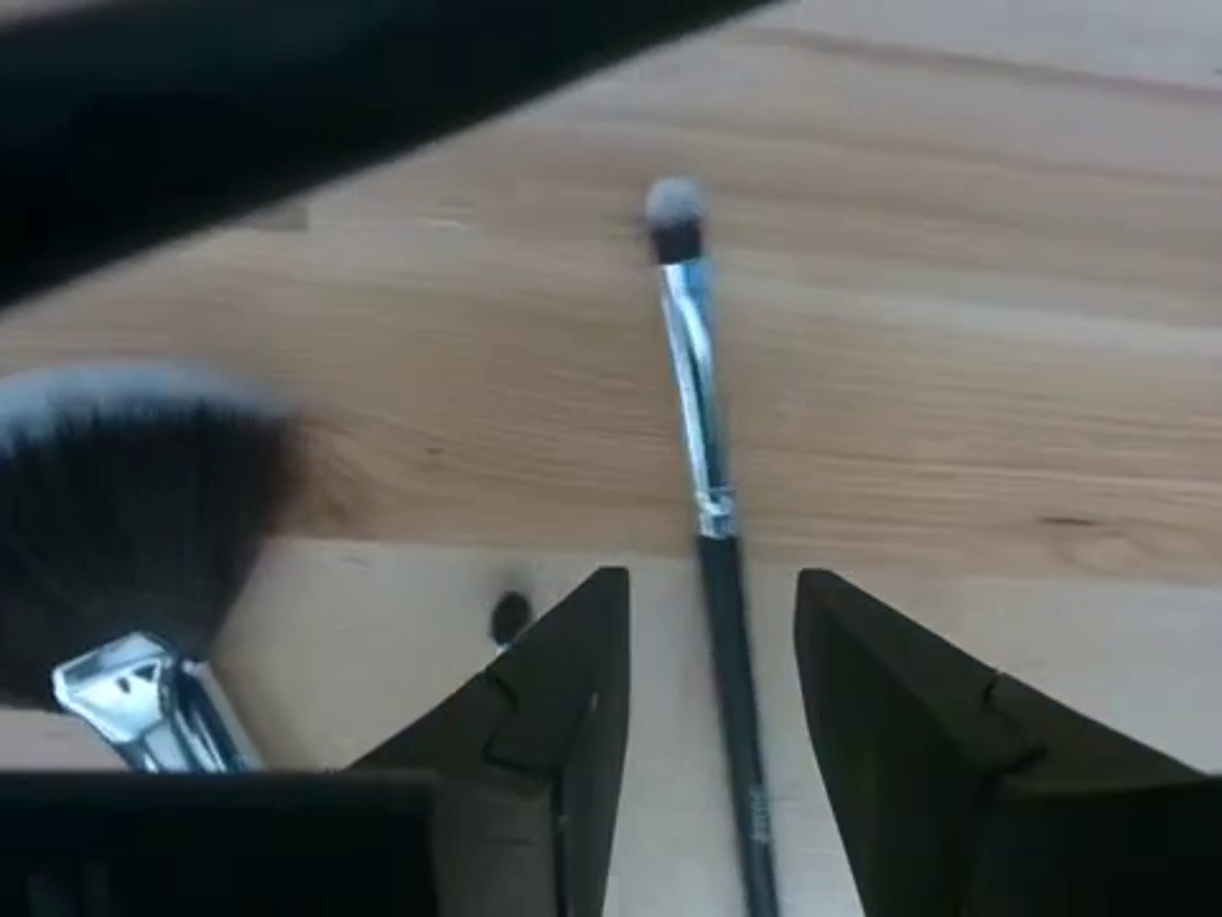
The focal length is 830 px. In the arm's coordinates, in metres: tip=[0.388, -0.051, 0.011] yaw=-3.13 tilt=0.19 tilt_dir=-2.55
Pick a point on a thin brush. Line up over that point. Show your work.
Thin brush: at (701, 459)
Spot straight below the gripper: (687, 554)
Gap right in the picture: about 0.002 m
Gap up in the picture: about 0.015 m
Picture right, in the arm's axes = (cos(yaw), sin(yaw)) = (cos(-3.13), sin(-3.13)) = (-1.000, -0.012)
Picture up, in the arm's axes = (-sin(yaw), cos(yaw)) = (0.012, -1.000)
Move = gap right * picture right + gap up * picture up = 0.002 * (-1.000, -0.012) + 0.015 * (0.012, -1.000) = (-0.002, -0.015) m
Target = tip + move = (0.388, -0.051) + (-0.002, -0.015) = (0.386, -0.066) m
Distance to move = sqrt((-0.002)^2 + (-0.015)^2) = 0.015 m
Lined up before the move (within 0.02 m)? 0.015 < 0.02, so yes
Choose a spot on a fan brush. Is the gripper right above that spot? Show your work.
Fan brush: at (57, 551)
Spot straight below the gripper: (687, 554)
Gap right in the picture: about -0.091 m
Gap up in the picture: about 0.005 m
Picture right, in the arm's axes = (cos(yaw), sin(yaw)) = (cos(-3.13), sin(-3.13)) = (-1.000, -0.012)
Picture up, in the arm's axes = (-sin(yaw), cos(yaw)) = (0.012, -1.000)
Move = gap right * picture right + gap up * picture up = -0.091 * (-1.000, -0.012) + 0.005 * (0.012, -1.000) = (0.091, -0.004) m
Target = tip + move = (0.388, -0.051) + (0.091, -0.004) = (0.479, -0.055) m
Distance to move = sqrt(0.091^2 + (-0.004)^2) = 0.091 m
Lined up (within 0.02 m)? 0.091 >= 0.02, so no
